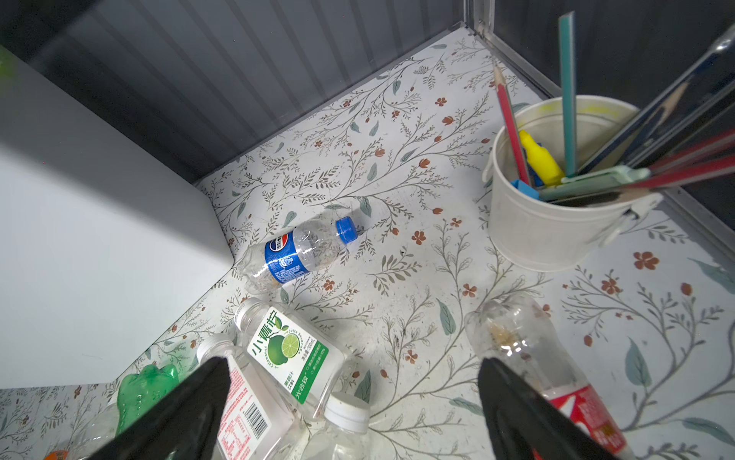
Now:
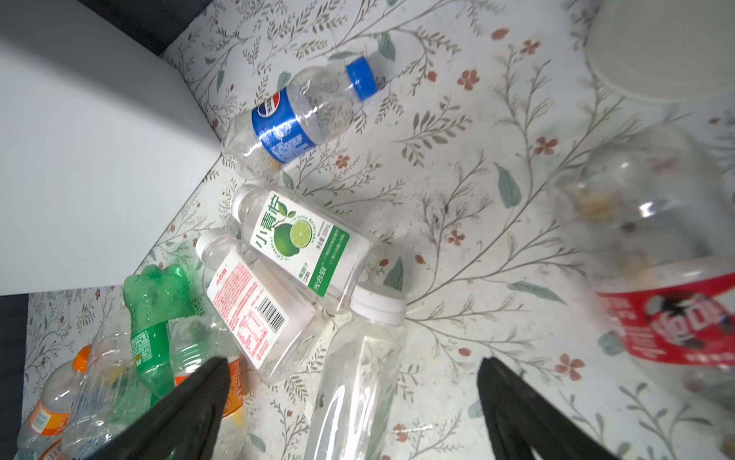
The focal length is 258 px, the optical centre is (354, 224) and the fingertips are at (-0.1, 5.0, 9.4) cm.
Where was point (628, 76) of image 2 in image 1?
[510, 253]
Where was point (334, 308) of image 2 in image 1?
[310, 415]
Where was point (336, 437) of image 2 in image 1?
out of view
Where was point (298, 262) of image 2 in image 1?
[285, 370]
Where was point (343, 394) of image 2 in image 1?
out of view
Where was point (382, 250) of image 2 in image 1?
[355, 363]
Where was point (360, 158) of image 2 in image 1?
[342, 284]
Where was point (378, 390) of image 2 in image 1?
out of view
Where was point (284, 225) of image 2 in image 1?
[277, 336]
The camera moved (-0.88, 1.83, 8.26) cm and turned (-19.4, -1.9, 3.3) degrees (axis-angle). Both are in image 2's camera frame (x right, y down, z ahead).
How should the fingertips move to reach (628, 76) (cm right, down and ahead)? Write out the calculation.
Same point in image 1: (510, 253)
Lens distortion: small
With the camera's turn undone = (510, 253) rotated by (19.4, 1.9, -3.3) degrees = (525, 154)
Parallax in x = 525 − 628 = -103 px
Pixels from centre = 525 − 354 = 171 px
Depth = (focal length × move right − pixels from centre × move ahead) ÷ parallax = (258 × (-0.88) − 171 × 8.26) ÷ (-103) = (-227.04 − 1412.46) ÷ (-103) = -1639.5 ÷ (-103) = 15.9 cm
Right of the camera ≈ 17.0 cm
Down from the camera ≈ -8.5 cm
From the fingertips = (right, down, depth) − fingertips = (17.0, -8.5, 15.9) − (-0.1, 5.0, 9.4) = (17.1, -13.5, 6.5) cm
If I closed now, would that point be between the fingertips? no
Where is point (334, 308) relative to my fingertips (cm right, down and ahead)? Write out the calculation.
Same point in image 1: (310, 415)
Lens distortion: small
With the camera's turn undone = (310, 415) rotated by (19.4, 1.9, -3.3) degrees = (332, 305)
Parallax in y = 305 − 308 = -3 px, too small to triangulate
Estimated depth ≈ 20.1 cm
Right of the camera ≈ -1.6 cm
Down from the camera ≈ 6.1 cm
From the fingertips = (right, down, depth) − fingertips = (-1.6, 6.1, 20.1) − (-0.1, 5.0, 9.4) = (-1.5, 1.1, 10.7) cm
If I closed now, would that point be between the fingertips? no
